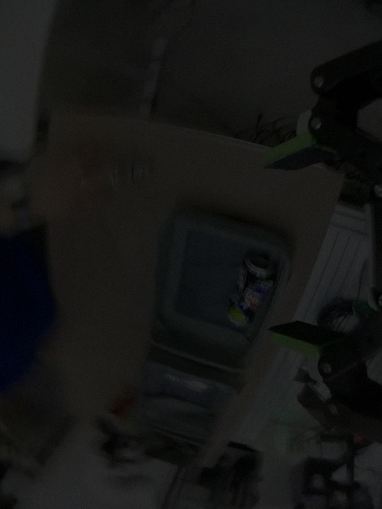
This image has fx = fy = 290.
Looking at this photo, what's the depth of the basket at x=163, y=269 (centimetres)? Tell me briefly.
55.5 centimeters, roughly.
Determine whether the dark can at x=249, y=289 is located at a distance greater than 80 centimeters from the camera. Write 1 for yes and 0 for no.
0
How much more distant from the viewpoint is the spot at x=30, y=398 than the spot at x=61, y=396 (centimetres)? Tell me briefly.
Looks like 42.1 centimeters.
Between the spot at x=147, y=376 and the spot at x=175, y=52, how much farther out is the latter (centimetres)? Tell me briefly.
Roughly 38.0 centimeters farther from the camera.
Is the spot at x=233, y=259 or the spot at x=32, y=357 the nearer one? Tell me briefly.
The closer one is the spot at x=233, y=259.
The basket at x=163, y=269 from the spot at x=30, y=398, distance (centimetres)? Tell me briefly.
Roughly 396.3 centimeters.
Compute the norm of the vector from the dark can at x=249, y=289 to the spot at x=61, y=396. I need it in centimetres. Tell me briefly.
Straight line: 318.0 centimeters.
